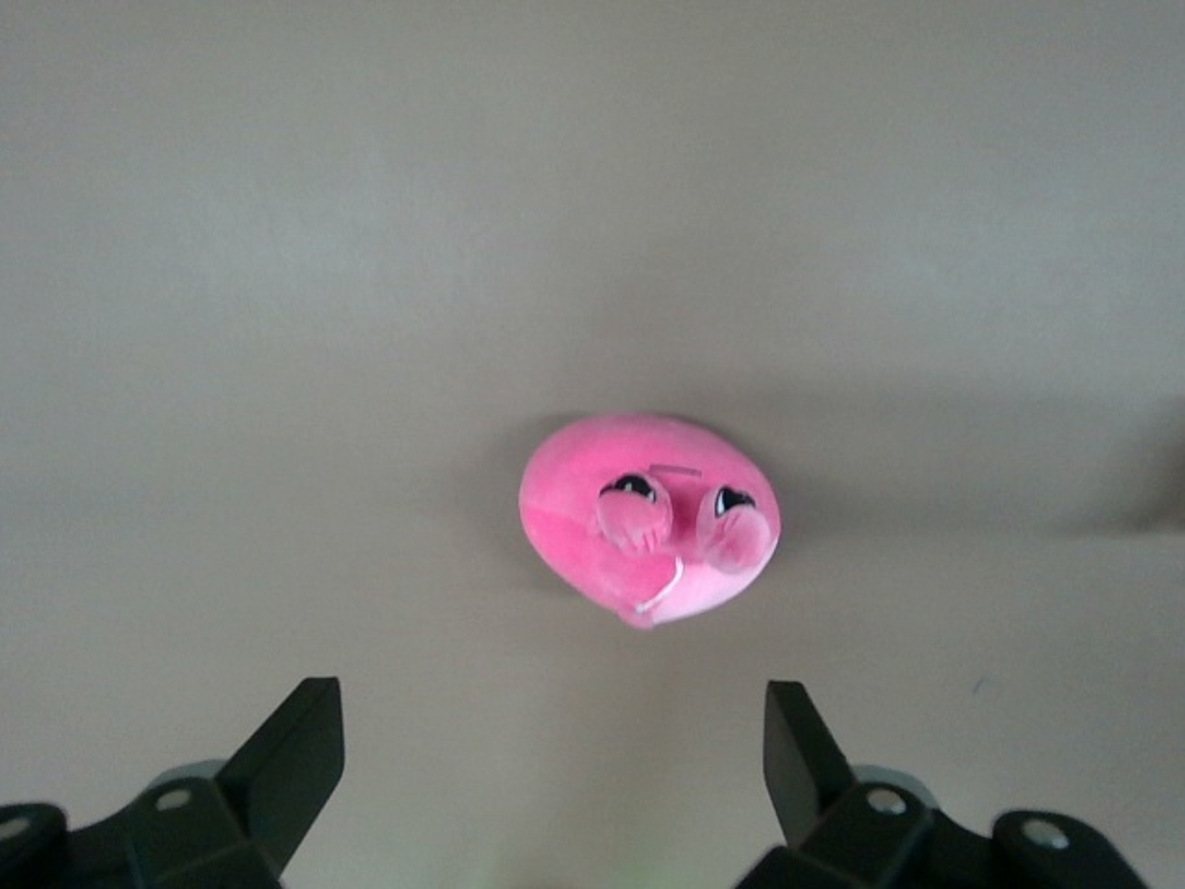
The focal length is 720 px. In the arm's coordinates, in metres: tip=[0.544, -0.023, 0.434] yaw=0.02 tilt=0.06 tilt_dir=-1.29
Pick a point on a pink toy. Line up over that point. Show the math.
Pink toy: pixel (643, 508)
Spot straight below the gripper: (575, 472)
Error right in the image ≈ 0.041 m
Error up in the image ≈ -0.009 m
Image right, in the arm's axes = (cos(yaw), sin(yaw)) = (cos(0.02), sin(0.02)) = (1.000, 0.020)
Image up, in the arm's axes = (-sin(yaw), cos(yaw)) = (-0.020, 1.000)
Move = error right × image right + error up × image up = 0.041 × (1.000, 0.020) + (-0.009) × (-0.020, 1.000) = (0.041, -0.008) m
Goal = tip + move = (0.544, -0.023) + (0.041, -0.008) = (0.585, -0.031) m
Length of the move = √(0.041² + (-0.008)²) = 0.042 m
Lined up before the move (within 0.02 m)? 0.042 ≥ 0.02, so no
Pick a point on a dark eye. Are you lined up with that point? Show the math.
Dark eye: pixel (730, 499)
Spot straight below the gripper: (575, 472)
Error right in the image ≈ 0.096 m
Error up in the image ≈ -0.010 m
Image right, in the arm's axes = (cos(yaw), sin(yaw)) = (cos(0.02), sin(0.02)) = (1.000, 0.020)
Image up, in the arm's axes = (-sin(yaw), cos(yaw)) = (-0.020, 1.000)
Move = error right × image right + error up × image up = 0.096 × (1.000, 0.020) + (-0.010) × (-0.020, 1.000) = (0.096, -0.008) m
Goal = tip + move = (0.544, -0.023) + (0.096, -0.008) = (0.640, -0.031) m
Length of the move = √(0.096² + (-0.008)²) = 0.096 m
Lined up (within 0.02 m)? 0.096 ≥ 0.02, so no
